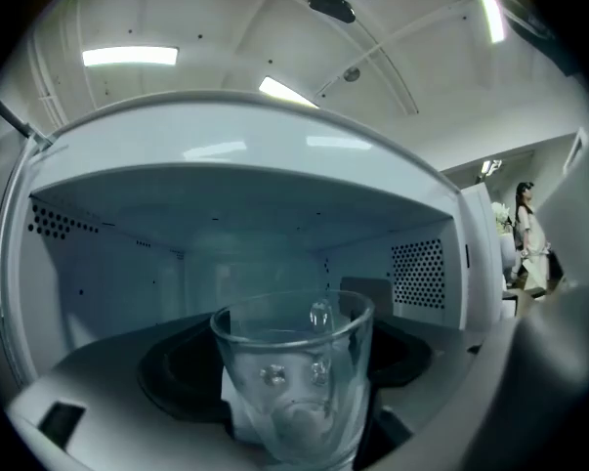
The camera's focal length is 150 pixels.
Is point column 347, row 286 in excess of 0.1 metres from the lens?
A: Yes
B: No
A
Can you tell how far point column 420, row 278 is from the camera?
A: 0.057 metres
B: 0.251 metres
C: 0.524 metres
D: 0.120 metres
D
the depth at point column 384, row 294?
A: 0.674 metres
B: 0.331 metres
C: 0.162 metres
C
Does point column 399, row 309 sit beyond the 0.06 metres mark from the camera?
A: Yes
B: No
A
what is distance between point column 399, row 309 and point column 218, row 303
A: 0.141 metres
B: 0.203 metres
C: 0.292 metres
C
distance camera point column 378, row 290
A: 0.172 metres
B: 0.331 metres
A
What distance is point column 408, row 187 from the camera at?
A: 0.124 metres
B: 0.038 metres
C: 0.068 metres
C
